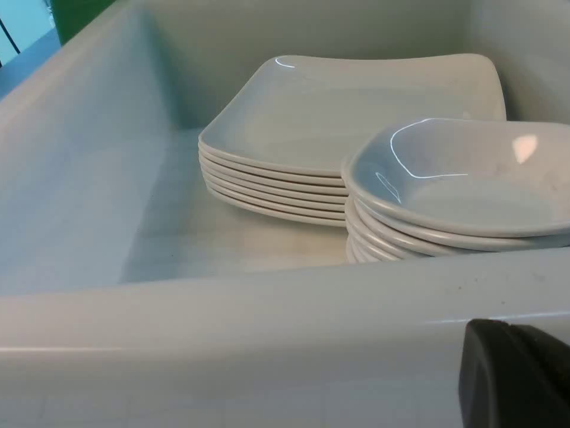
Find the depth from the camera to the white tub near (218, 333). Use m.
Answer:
0.138 metres
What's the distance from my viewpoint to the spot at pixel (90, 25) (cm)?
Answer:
46.3 centimetres
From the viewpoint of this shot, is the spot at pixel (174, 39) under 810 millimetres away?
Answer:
yes
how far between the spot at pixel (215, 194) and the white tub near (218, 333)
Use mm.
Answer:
290 millimetres
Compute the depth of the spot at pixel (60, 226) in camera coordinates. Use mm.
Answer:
319 millimetres
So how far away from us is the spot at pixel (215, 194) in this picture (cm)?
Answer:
42.2 centimetres
